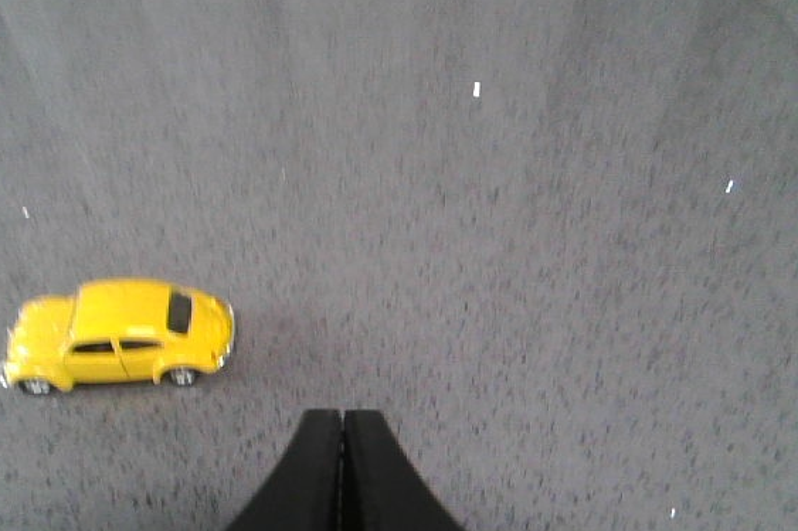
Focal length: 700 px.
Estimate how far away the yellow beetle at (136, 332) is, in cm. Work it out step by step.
True size ~ 10.6 cm
Endpoints: (8, 340), (233, 327)
Apparent size = sqrt((233 - 8)**2 + (340 - 327)**2) = 225 px
Depth = focal length * true size / apparent size = 700 * 10.6 / 225 = 33.0 cm
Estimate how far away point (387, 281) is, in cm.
37.7
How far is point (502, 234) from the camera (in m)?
0.394
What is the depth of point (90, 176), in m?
0.439
